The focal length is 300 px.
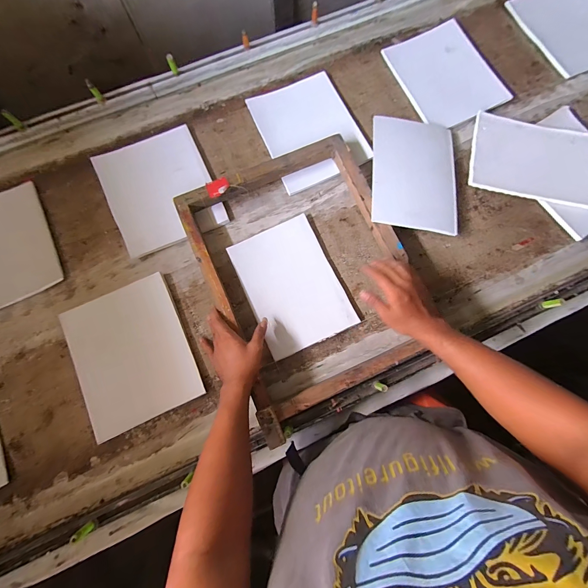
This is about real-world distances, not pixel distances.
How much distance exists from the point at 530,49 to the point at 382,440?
980mm

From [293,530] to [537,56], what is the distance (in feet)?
3.672

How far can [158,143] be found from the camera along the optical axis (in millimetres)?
660

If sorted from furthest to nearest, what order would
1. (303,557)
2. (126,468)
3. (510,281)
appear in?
(510,281)
(126,468)
(303,557)

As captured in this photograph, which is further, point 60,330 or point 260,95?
point 260,95

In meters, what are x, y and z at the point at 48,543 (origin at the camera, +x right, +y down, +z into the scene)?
(-0.439, 0.444, 0.548)

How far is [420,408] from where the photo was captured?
0.612 m

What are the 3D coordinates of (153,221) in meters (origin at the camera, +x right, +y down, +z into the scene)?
(-0.311, -0.163, 0.656)

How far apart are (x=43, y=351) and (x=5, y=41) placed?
85.6 cm

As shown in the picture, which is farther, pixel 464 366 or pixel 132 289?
pixel 132 289

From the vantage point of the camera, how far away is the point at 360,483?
35.0 cm

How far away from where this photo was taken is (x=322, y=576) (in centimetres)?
26.6

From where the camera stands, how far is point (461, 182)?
673mm

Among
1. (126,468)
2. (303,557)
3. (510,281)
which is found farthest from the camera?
(510,281)

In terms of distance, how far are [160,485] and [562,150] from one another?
1.067 meters

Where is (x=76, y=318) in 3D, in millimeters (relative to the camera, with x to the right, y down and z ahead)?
(-440, 48, 603)

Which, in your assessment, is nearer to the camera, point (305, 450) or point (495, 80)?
point (305, 450)

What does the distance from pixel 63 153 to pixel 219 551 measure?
0.830 metres

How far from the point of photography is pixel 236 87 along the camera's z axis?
2.355 ft

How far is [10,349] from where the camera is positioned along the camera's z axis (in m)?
0.603

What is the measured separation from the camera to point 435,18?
2.455 ft

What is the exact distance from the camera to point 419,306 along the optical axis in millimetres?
511

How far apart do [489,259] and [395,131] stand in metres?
0.352
